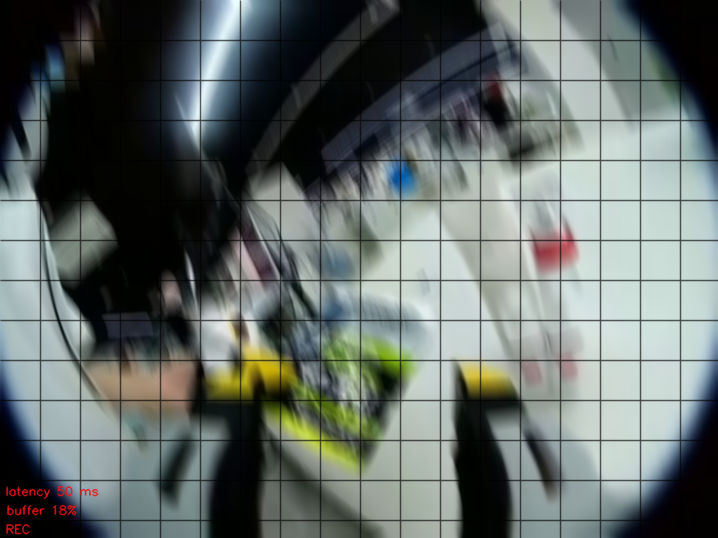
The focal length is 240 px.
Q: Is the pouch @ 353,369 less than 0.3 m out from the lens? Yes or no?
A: Yes.
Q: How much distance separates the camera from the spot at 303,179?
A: Around 5.1 m.
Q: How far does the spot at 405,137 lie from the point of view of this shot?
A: Around 4.8 m.
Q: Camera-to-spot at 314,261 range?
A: Around 3.9 m.
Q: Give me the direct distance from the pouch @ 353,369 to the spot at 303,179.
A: Around 5.5 m.
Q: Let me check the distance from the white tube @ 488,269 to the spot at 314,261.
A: Around 3.8 m.
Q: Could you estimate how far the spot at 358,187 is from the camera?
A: Around 5.0 m.
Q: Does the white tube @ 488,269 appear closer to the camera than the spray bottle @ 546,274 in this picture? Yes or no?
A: No.
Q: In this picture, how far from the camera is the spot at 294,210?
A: Around 4.3 m.
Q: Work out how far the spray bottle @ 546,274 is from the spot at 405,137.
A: Around 5.7 m.
